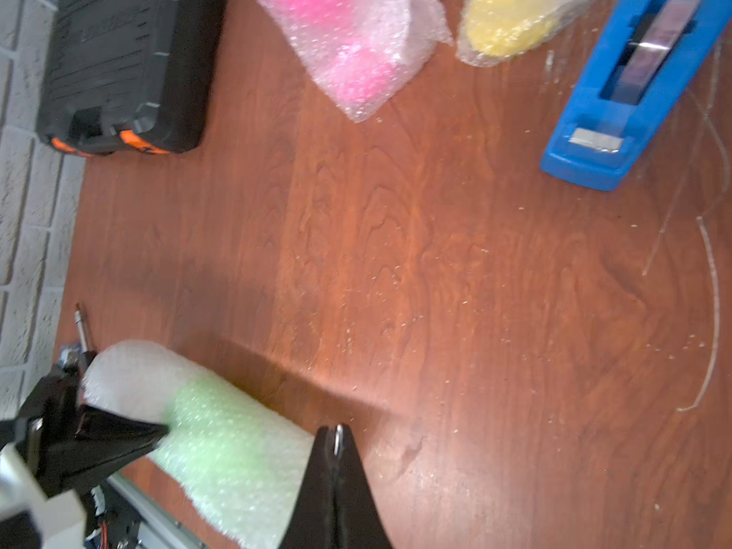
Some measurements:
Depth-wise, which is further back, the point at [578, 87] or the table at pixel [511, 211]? table at pixel [511, 211]
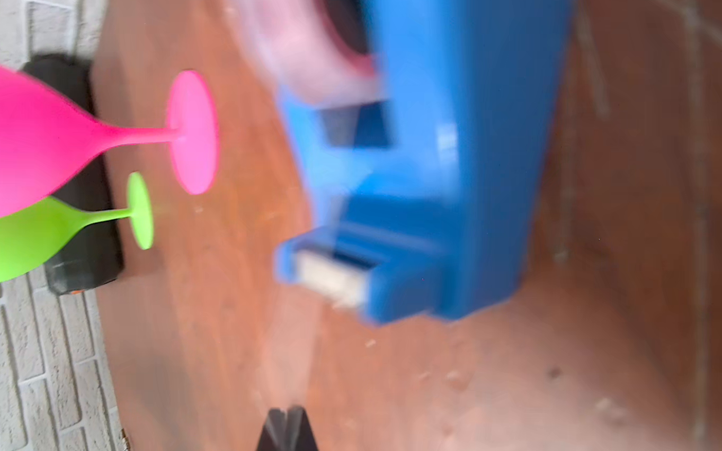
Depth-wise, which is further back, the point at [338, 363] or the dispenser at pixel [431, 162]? point at [338, 363]
